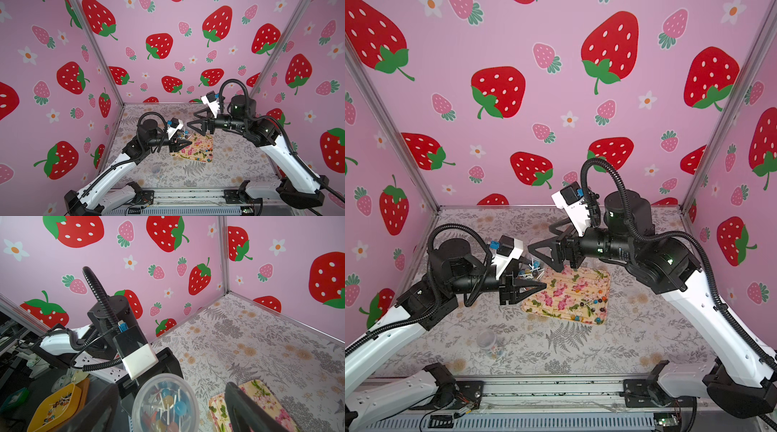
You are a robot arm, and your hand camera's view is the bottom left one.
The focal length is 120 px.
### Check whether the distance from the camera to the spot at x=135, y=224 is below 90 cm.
Yes.

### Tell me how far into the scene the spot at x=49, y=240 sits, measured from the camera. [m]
~0.446 m.

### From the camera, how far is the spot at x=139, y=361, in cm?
~13.2 cm.

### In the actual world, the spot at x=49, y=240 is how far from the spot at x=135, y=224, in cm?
~32.3 cm.

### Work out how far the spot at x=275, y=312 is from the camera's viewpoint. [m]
~0.628 m.

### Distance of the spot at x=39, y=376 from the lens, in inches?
~40.2 in.

